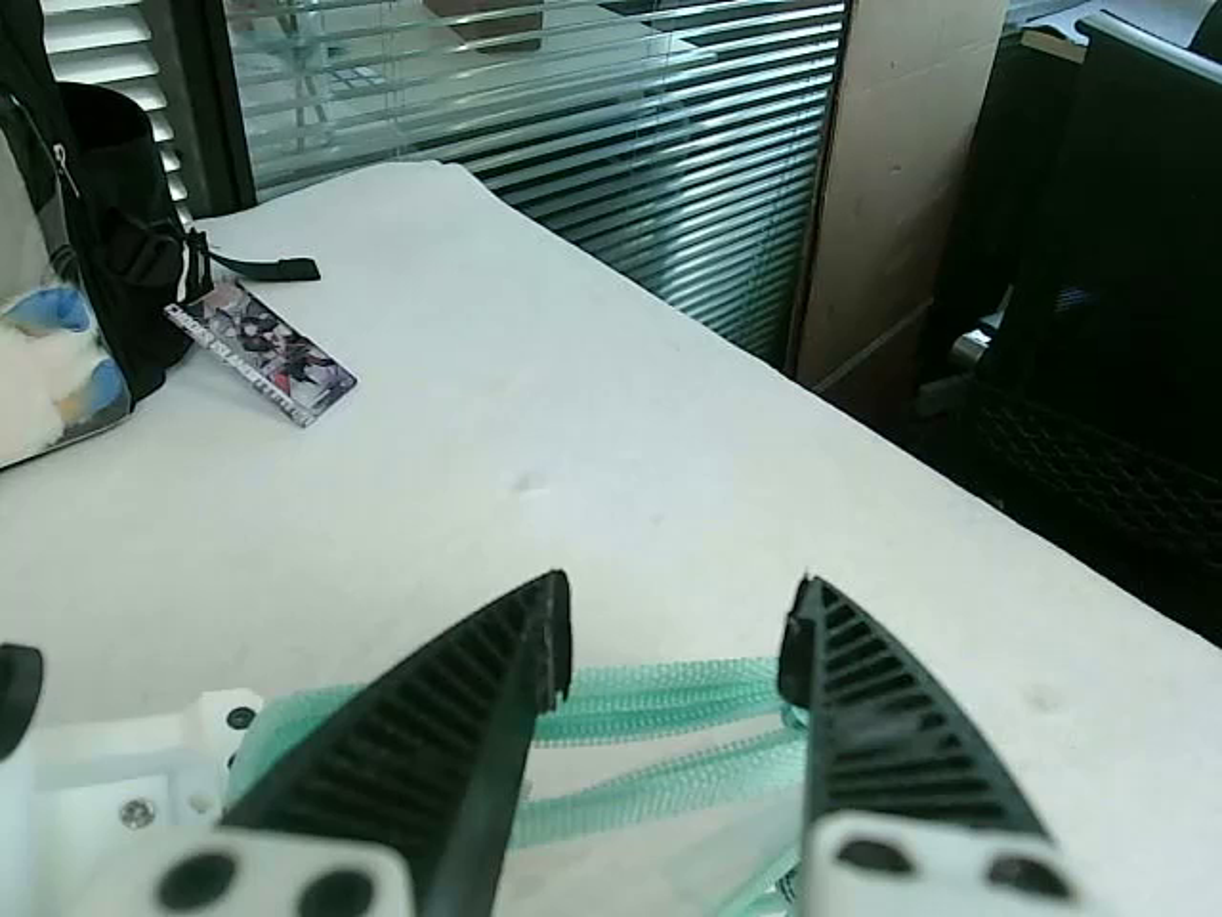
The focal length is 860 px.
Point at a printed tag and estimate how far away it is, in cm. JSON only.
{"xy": [260, 346], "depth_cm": 48.2}
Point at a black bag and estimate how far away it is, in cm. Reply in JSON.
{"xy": [96, 211], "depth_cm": 41.6}
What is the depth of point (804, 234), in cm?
112.4
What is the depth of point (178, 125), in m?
0.589
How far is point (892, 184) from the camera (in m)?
1.089
